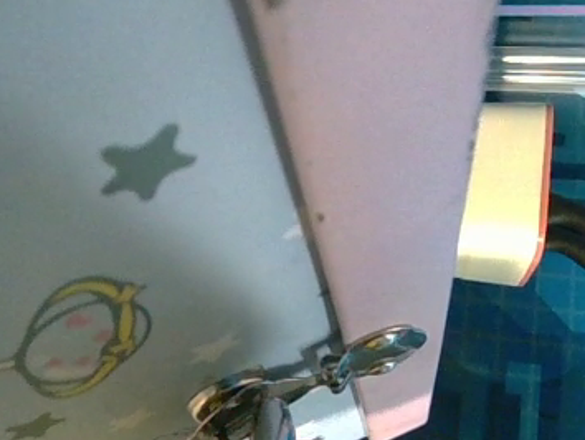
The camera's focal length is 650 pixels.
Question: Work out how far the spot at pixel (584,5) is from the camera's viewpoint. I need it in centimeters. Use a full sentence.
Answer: The spot at pixel (584,5) is at a depth of 71.7 cm.

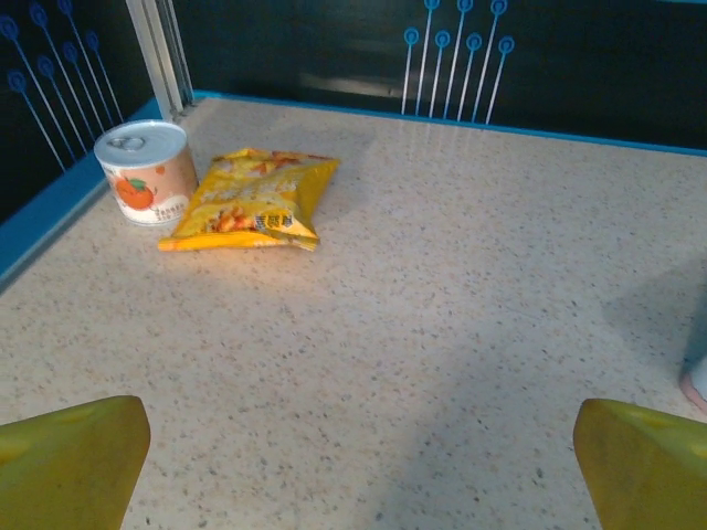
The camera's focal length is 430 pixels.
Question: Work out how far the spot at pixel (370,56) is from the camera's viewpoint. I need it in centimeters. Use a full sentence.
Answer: The spot at pixel (370,56) is at a depth of 53.4 cm.

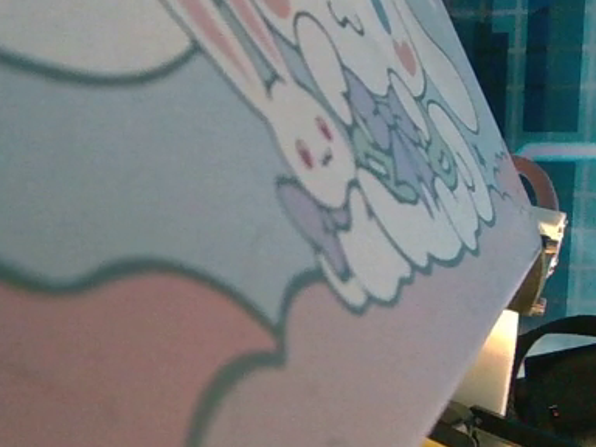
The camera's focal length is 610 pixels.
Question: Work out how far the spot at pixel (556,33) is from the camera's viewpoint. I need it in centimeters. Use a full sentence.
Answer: The spot at pixel (556,33) is at a depth of 61.8 cm.

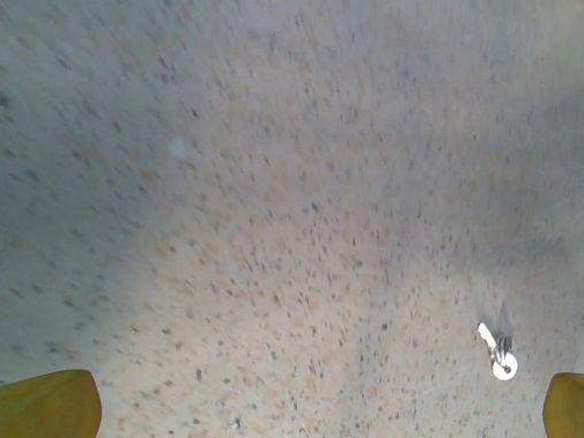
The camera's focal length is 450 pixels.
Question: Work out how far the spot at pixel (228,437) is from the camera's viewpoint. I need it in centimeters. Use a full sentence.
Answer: The spot at pixel (228,437) is at a depth of 18.2 cm.

